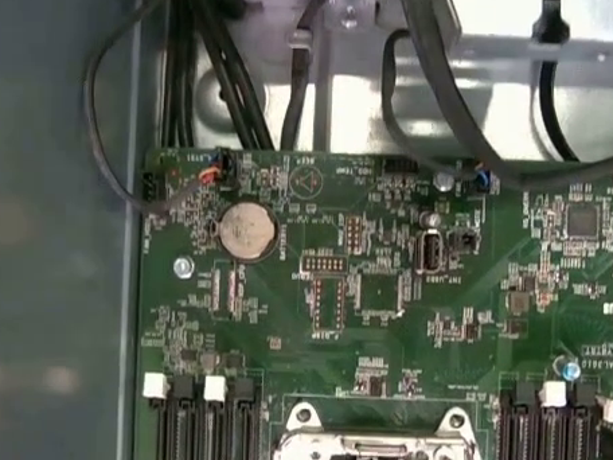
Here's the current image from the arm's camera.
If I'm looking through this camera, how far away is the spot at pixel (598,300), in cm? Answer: About 18.7 cm
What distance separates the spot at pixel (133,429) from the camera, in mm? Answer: About 195 mm
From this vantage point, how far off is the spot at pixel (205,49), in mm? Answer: About 221 mm
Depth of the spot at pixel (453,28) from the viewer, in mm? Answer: About 119 mm
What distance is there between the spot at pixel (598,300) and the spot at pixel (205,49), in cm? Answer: About 18.0 cm
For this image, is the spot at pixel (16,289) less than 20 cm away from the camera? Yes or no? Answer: Yes
